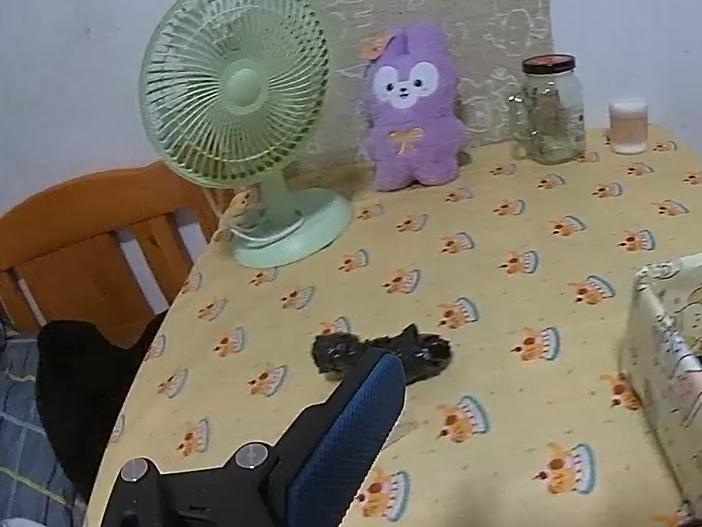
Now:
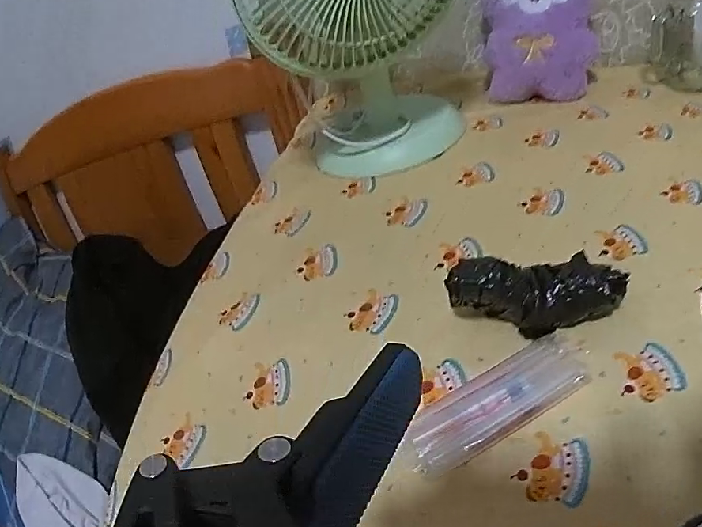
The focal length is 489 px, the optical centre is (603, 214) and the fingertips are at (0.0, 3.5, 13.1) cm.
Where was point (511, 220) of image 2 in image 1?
[374, 300]
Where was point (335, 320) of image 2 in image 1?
[241, 387]
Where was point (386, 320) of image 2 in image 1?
[277, 386]
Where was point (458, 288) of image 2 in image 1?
[318, 358]
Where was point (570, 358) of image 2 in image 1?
[408, 411]
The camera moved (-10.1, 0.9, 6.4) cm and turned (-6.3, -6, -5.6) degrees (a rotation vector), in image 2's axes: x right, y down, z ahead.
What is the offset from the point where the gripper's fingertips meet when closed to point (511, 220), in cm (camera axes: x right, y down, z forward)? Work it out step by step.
In image 1: (374, 300)
Lens distortion: too large to triangulate
Estimated depth ≈ 38.1 cm
Right of the camera = (x - centre x) * depth / focal length = (511 - 603) * 38.1 / 489 = -7.2 cm
Down from the camera = (y - centre y) * depth / focal length = (220 - 214) * 38.1 / 489 = 0.5 cm
Offset = (right, down, depth) - fingertips = (-7.2, 0.5, 38.1) - (0.0, 3.5, 13.1) = (-7.2, -3.0, 25.0) cm
Between the fingers? no
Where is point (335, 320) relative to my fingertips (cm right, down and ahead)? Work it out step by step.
In image 1: (241, 387)
Lens distortion: too large to triangulate
Estimated depth ≈ 28.9 cm
Right of the camera ≈ -18.1 cm
Down from the camera ≈ 7.2 cm
Offset = (right, down, depth) - fingertips = (-18.1, 7.2, 28.9) - (0.0, 3.5, 13.1) = (-18.1, 3.7, 15.8) cm
Between the fingers? no
